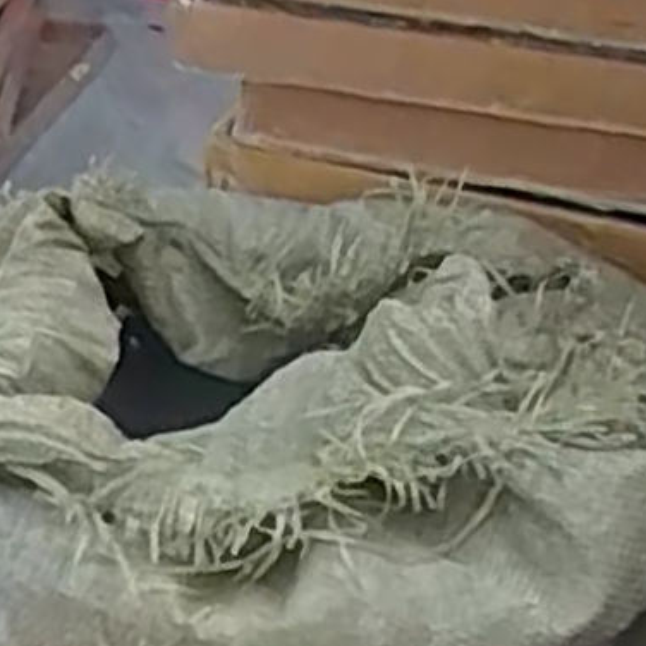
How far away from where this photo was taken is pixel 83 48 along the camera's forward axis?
2.075m

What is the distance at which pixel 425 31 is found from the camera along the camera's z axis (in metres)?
0.674

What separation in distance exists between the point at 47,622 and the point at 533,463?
0.673 feet

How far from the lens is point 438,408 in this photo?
0.534m

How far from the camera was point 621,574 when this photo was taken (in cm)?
51.0

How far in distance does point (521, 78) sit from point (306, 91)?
0.431 ft

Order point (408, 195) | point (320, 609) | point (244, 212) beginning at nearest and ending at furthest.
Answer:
point (320, 609) → point (408, 195) → point (244, 212)

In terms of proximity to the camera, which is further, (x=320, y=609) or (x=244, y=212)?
(x=244, y=212)

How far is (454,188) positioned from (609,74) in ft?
0.403

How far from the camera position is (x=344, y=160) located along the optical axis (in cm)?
75.5

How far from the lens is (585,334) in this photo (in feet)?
1.940

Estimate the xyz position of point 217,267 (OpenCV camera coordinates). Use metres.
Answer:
(-0.061, -0.033, 0.745)

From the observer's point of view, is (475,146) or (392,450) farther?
(475,146)

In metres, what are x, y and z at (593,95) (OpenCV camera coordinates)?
(0.143, -0.120, 0.660)

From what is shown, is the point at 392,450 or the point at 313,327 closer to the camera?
the point at 392,450

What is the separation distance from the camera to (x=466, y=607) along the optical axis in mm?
501

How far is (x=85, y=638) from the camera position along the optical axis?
20.22 inches

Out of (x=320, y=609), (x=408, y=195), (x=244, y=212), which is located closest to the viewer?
(x=320, y=609)

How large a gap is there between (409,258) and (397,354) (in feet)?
0.329

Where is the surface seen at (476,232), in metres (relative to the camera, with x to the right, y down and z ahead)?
(0.082, -0.048, 0.679)

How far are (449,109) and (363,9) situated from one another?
0.238ft

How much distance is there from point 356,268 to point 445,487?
0.148 m

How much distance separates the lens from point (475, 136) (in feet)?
2.319
